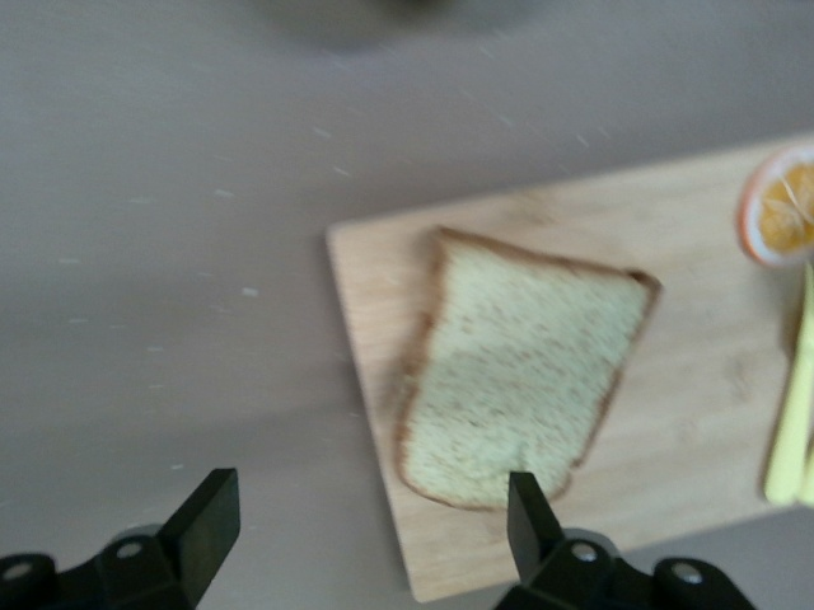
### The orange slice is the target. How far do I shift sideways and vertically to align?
Translate 197 mm to the right and 97 mm up.

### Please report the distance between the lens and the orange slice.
Depth: 246 mm.

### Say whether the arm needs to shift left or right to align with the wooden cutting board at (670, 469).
Hmm, right.

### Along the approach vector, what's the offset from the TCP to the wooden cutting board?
Around 128 mm to go.

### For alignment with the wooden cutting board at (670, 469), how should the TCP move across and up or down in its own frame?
The sideways and vertical offset from the gripper's axis to the wooden cutting board at (670, 469) is 172 mm to the right and 55 mm down.

